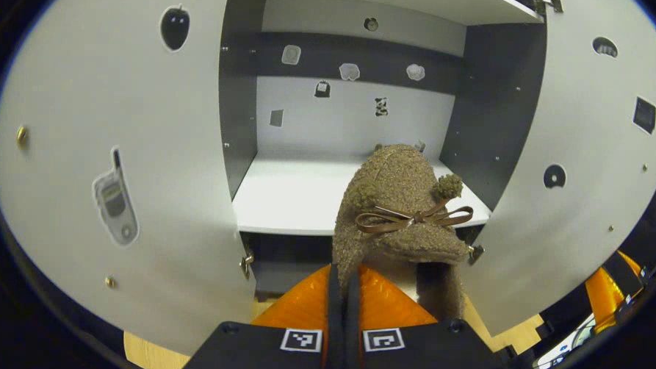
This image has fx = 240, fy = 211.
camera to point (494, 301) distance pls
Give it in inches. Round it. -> 14
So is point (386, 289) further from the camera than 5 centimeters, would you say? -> Yes
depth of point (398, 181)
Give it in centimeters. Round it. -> 18
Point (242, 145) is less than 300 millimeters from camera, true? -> No
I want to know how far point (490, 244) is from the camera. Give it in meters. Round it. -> 0.40
